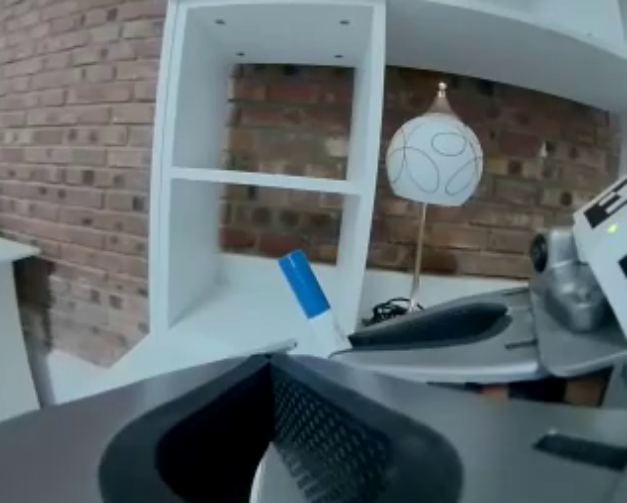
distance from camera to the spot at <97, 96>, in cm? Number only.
59.9
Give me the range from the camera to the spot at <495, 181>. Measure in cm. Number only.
64.8
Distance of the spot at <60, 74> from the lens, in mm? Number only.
577
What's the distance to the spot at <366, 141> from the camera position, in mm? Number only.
356
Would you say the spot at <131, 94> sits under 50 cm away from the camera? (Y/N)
N
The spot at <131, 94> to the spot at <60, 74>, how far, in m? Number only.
0.288
